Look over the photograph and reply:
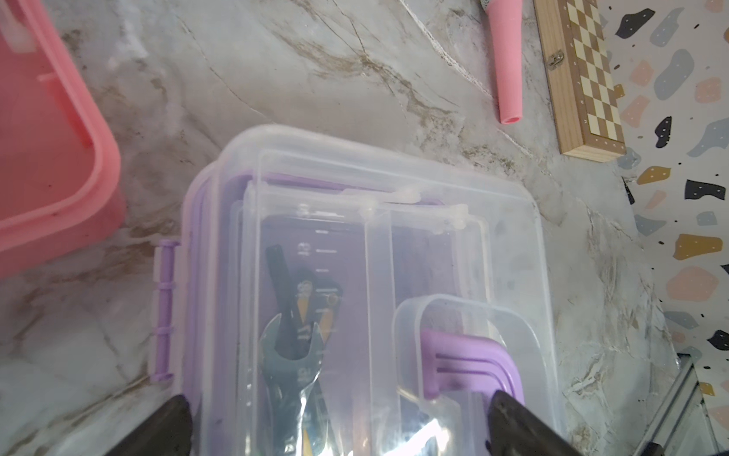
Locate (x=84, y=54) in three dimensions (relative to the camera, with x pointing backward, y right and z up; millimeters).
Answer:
(-159, -160, 93)

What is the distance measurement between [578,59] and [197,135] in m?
0.495

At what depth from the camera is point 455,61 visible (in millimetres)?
339

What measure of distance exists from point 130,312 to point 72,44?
146 millimetres

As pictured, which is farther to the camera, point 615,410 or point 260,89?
point 615,410

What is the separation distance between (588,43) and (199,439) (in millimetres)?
612

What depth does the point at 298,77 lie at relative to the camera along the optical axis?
23.0 centimetres

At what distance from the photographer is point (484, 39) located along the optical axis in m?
0.377

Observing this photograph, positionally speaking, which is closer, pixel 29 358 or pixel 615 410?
pixel 29 358

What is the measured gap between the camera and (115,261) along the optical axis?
0.491ft

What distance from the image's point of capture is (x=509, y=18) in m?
0.351

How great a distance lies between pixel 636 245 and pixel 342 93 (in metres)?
0.541

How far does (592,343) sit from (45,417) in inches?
20.32

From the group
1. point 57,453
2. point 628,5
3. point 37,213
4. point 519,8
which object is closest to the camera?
point 37,213

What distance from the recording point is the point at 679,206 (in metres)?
0.521

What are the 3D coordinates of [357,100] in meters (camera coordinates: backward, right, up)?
(-0.256, -0.008, 0.101)

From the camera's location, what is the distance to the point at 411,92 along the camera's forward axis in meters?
0.294

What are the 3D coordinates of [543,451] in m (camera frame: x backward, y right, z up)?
(-0.070, 0.042, -0.050)

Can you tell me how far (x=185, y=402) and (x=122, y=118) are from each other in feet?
0.529

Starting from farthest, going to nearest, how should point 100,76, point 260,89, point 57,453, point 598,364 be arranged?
1. point 598,364
2. point 260,89
3. point 100,76
4. point 57,453

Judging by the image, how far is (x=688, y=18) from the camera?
18.97 inches

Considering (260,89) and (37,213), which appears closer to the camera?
(37,213)

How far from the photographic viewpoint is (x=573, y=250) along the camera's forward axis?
0.404 m
